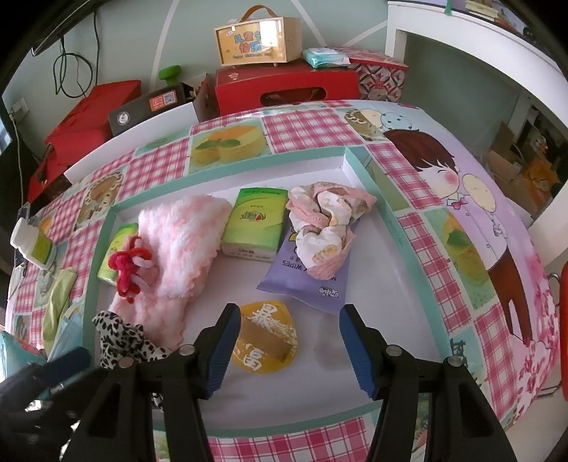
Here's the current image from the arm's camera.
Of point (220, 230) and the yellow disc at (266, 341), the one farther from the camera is point (220, 230).
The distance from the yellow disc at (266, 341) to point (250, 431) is 63 mm.
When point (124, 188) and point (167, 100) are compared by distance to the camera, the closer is point (124, 188).
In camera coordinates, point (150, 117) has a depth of 318 mm.
